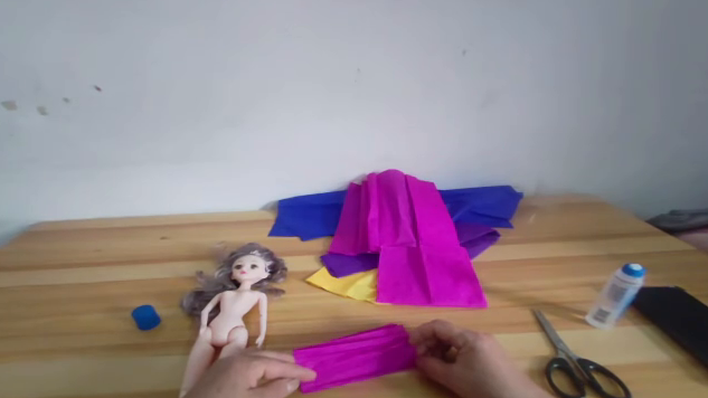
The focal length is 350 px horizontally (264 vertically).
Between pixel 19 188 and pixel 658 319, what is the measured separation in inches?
42.87

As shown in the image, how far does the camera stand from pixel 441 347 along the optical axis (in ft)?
1.25

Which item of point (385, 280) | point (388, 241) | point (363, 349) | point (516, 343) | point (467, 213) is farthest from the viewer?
point (467, 213)

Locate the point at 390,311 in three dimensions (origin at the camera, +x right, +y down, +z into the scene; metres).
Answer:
(0.047, 0.193, 0.465)

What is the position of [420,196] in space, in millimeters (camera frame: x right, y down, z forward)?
(125, -7, 679)

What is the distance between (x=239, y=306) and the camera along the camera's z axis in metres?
0.44

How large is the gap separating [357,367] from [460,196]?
45.4 cm

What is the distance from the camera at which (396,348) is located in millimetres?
383

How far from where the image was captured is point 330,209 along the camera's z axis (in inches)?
28.25

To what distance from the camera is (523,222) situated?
2.212ft

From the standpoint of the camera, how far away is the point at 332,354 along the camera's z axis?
36.4 cm

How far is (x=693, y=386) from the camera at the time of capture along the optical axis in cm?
37.1

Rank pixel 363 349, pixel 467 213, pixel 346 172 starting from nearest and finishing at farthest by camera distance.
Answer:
pixel 363 349 < pixel 467 213 < pixel 346 172

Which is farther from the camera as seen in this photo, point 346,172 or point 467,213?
point 346,172

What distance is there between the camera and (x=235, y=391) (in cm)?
28.2

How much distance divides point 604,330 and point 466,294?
157 millimetres

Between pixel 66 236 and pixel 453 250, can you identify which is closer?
pixel 453 250

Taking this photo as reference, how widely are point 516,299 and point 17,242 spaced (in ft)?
2.92

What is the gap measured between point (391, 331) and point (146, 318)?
30.7 centimetres

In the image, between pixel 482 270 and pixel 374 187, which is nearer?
pixel 482 270

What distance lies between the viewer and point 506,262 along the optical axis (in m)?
0.57

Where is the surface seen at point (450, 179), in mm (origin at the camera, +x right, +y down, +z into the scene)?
(202, -53, 756)

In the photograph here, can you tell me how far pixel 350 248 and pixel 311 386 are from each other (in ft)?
0.88
